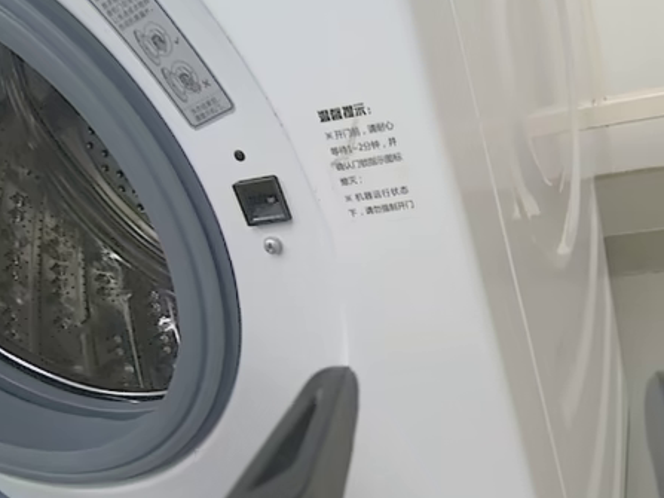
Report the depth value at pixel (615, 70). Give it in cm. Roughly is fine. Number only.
97
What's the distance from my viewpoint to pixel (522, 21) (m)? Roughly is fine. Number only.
0.40
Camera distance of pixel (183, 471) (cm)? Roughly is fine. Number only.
45
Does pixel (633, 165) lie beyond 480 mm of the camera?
yes
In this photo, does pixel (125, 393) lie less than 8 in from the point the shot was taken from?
no
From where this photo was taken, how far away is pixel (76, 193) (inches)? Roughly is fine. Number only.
29
